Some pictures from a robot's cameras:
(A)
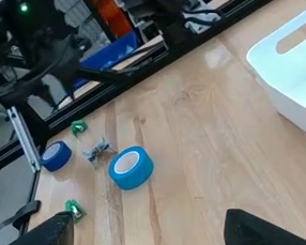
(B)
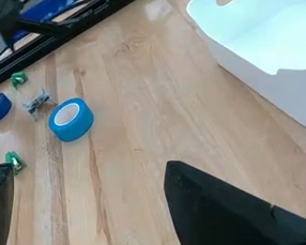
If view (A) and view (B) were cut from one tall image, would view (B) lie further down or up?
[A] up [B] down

B

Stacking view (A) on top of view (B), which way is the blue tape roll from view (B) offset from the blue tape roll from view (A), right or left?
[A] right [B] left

B

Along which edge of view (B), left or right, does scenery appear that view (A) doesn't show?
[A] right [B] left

A

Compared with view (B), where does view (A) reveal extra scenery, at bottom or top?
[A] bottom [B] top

B

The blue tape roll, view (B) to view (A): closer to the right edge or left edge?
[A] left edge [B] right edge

B

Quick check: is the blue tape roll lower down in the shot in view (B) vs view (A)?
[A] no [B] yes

A

